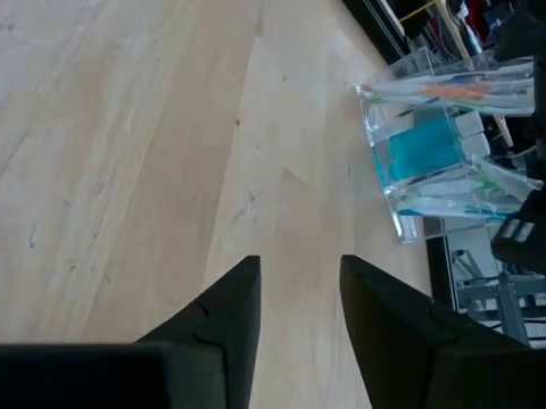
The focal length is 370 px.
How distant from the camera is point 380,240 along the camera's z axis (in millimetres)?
345

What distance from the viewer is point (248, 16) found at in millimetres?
281

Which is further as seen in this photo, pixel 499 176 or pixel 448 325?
pixel 499 176

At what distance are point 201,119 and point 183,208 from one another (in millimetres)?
58

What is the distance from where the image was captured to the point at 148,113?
18.2cm

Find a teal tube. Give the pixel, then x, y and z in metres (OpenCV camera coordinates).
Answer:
[424,145], at (0.154, -0.060, 0.377)

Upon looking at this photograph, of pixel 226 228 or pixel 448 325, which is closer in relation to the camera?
pixel 448 325

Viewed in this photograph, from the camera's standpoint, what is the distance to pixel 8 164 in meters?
0.13

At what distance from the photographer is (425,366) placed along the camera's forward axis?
6.1cm

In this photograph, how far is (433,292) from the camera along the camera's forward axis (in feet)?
1.33

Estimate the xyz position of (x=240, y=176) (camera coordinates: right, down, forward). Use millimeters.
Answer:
(-20, -17, 221)

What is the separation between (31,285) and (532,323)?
10.554ft

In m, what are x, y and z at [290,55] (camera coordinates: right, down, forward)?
(0.015, -0.128, 0.315)

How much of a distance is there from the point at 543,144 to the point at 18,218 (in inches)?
12.03

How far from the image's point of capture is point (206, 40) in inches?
9.18

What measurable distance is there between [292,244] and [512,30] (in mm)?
183

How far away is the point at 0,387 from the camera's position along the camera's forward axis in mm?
35

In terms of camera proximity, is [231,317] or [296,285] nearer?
[231,317]
